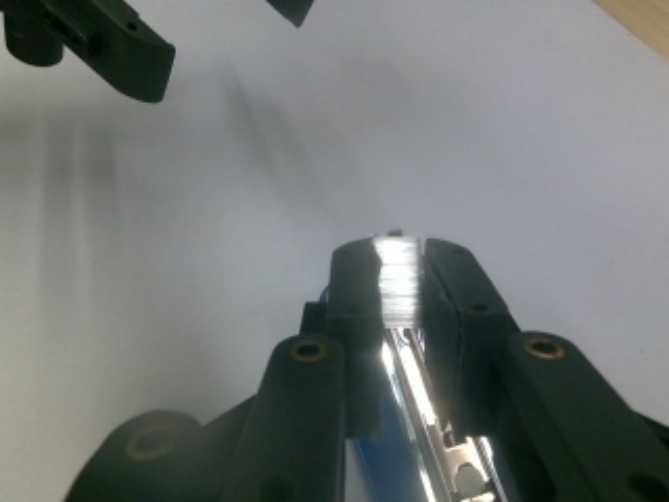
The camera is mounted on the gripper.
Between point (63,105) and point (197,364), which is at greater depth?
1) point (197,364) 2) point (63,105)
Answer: 2
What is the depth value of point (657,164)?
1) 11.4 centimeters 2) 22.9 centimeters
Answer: 2
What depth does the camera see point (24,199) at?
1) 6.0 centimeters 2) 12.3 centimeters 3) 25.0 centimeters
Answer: 3
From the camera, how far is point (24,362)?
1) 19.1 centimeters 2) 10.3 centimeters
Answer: 1
